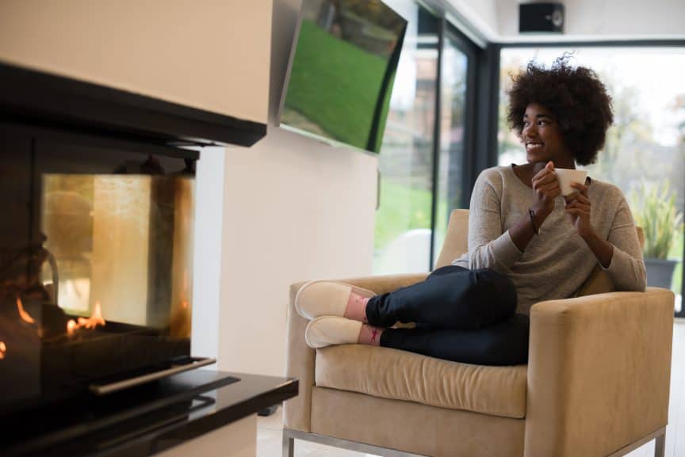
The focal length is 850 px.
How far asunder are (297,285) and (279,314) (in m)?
1.10

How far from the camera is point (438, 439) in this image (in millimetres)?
2082

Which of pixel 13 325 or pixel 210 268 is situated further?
pixel 210 268

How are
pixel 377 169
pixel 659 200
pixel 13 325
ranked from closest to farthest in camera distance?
pixel 13 325, pixel 377 169, pixel 659 200

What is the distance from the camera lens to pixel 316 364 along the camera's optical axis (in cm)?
228

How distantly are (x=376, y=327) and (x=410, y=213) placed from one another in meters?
3.20

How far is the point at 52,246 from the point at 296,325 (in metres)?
1.05

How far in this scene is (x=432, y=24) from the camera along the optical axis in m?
5.66

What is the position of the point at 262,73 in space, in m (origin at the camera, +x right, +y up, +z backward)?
(-0.17, 0.32, -1.76)

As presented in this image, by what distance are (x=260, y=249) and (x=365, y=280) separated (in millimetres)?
871

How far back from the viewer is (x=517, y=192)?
2463 millimetres

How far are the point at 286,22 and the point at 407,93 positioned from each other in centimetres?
202

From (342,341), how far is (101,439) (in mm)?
1069

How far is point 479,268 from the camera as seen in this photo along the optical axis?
238cm

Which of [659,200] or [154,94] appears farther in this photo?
[659,200]

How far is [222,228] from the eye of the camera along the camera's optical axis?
2967mm

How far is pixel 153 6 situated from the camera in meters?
1.40

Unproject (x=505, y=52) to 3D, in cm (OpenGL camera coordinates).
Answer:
(135, 146, -703)

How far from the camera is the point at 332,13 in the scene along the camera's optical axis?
3.42m

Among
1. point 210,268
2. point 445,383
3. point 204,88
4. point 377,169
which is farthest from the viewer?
point 377,169

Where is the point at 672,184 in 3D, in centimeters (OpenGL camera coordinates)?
(262, 35, -674)

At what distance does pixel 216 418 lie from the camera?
145cm

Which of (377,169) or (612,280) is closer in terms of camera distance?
(612,280)
